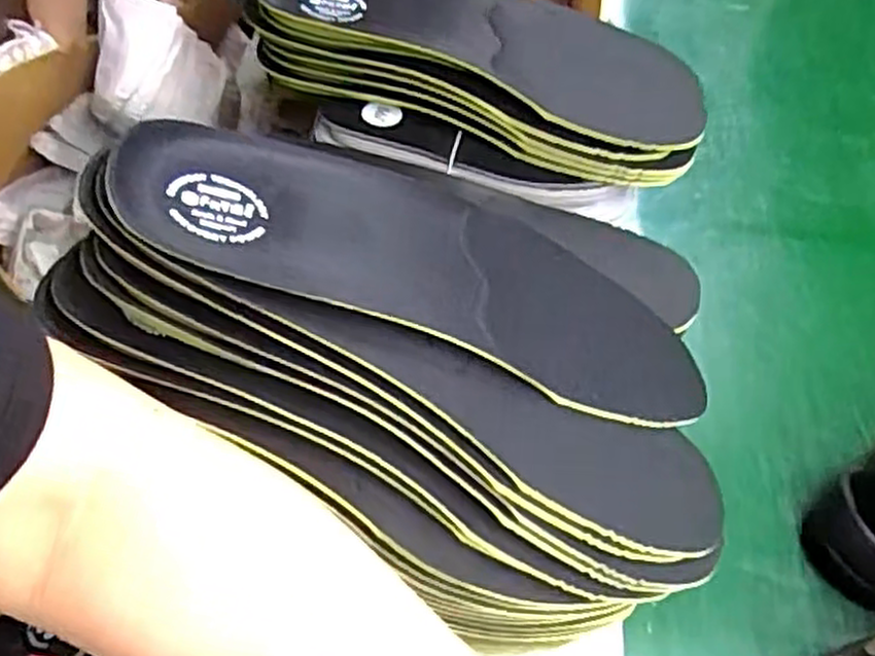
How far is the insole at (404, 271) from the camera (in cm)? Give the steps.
Opposite edges: (106, 166), (694, 365)
Physical size: about 30.0 cm
Size in pixels = sqrt((694 - 106)^2 + (365 - 166)^2) = 621 px
Focal length: about 800 px
Depth = focal length * physical size / size in pixels = 800 * 30.0 / 621 = 38.6 cm
